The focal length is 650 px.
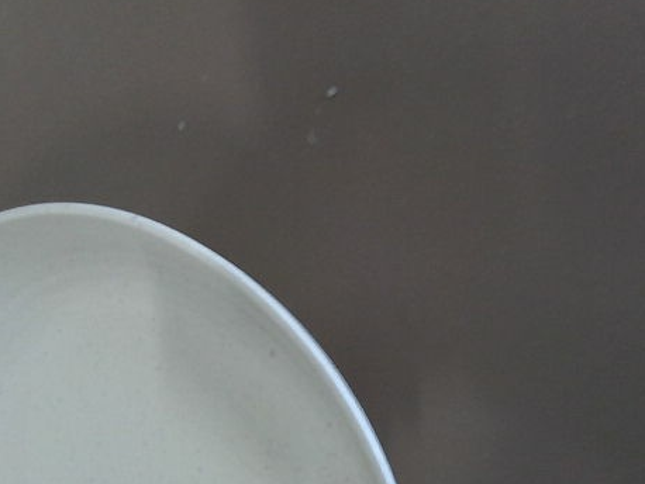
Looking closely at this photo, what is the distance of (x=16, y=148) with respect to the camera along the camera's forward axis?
27.6cm

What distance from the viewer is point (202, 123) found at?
0.243 m

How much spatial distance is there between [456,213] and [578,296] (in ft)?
0.150

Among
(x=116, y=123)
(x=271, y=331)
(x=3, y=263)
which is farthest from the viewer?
(x=116, y=123)

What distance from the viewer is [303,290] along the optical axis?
0.759ft

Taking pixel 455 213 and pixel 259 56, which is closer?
pixel 455 213

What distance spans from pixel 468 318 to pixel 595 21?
0.321 feet

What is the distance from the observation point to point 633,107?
0.188 m

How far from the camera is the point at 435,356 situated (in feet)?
0.704

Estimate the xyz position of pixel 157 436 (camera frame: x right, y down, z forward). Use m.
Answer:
(-0.049, 0.058, 0.194)

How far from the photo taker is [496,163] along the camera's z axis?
204 mm

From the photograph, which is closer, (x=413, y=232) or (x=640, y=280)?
(x=640, y=280)

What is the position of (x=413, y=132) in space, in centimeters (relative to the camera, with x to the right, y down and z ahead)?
(3.0, -3.6, 21.3)

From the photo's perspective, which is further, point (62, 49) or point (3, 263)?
point (62, 49)

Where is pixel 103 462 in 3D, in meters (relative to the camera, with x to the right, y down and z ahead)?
(-0.067, 0.068, 0.202)

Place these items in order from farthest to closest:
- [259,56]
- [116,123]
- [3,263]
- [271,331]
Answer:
[116,123]
[259,56]
[3,263]
[271,331]

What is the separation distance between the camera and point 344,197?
0.734ft

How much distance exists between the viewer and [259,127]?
0.768ft

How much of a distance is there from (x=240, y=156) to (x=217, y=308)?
0.073 m

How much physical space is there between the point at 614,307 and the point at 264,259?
119 mm

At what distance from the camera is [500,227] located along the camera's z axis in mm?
204

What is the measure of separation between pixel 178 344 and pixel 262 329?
0.090ft

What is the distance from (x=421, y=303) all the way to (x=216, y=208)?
84mm
